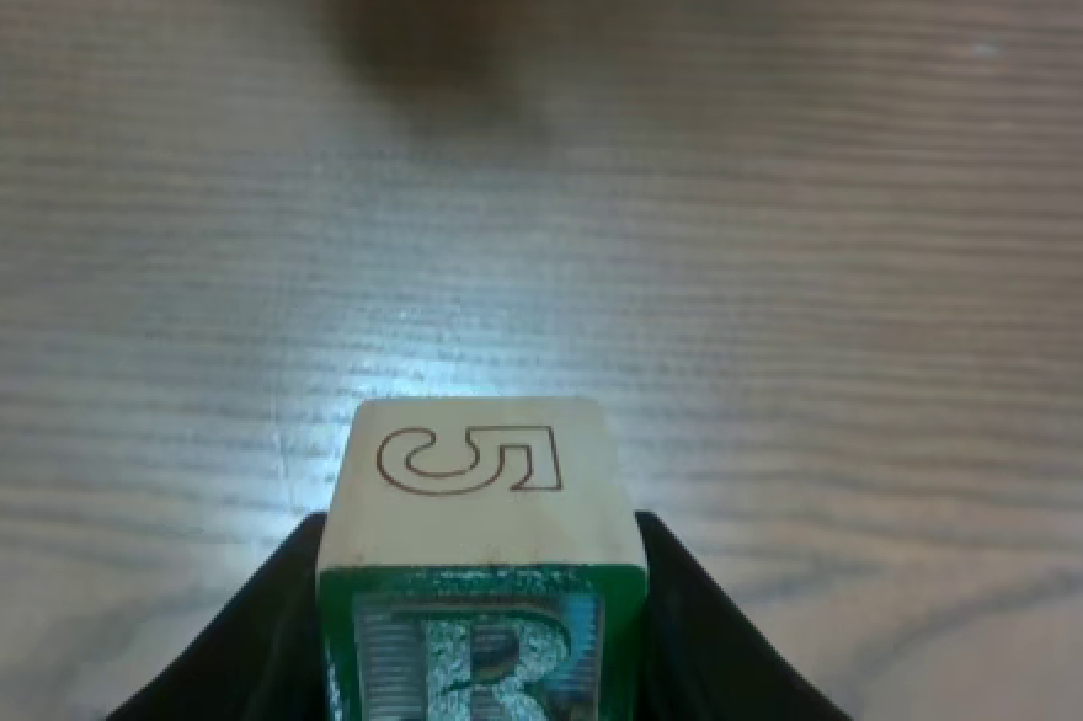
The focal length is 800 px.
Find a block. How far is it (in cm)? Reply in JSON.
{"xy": [478, 552], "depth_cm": 7.1}
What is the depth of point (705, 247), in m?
0.179
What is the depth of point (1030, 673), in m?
0.214
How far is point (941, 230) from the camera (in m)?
0.180
